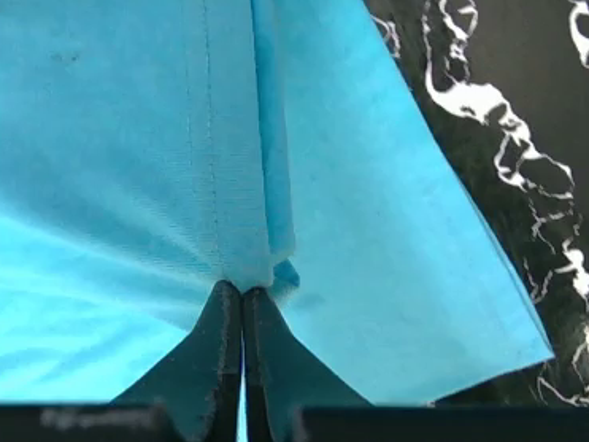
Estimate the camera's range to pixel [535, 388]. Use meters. 0.325 m
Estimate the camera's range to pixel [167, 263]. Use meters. 0.209 m
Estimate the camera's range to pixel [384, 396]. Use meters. 0.280 m
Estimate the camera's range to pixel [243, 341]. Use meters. 0.107 m
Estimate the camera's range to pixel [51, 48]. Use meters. 0.186 m
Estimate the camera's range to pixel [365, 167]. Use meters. 0.239 m
